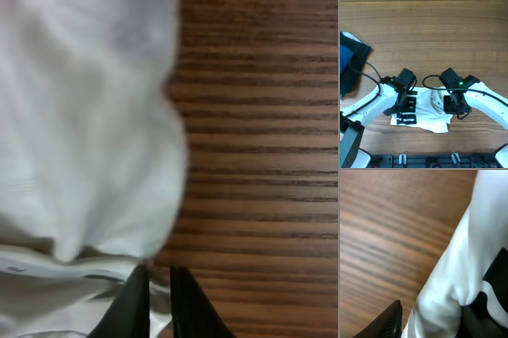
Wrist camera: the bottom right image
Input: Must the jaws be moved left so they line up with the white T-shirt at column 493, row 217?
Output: nope
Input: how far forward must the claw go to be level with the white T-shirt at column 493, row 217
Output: That'd be 0.8 centimeters.
